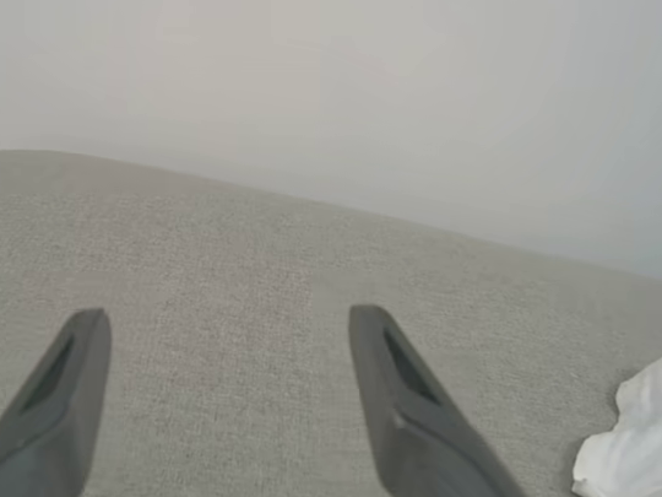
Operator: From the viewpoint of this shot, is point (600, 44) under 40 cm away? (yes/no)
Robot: No.
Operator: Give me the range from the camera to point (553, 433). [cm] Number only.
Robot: 32.1
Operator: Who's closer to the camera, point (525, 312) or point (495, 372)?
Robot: point (495, 372)
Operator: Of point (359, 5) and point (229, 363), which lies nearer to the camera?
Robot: point (229, 363)
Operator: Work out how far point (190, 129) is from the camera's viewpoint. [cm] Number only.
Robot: 59.4
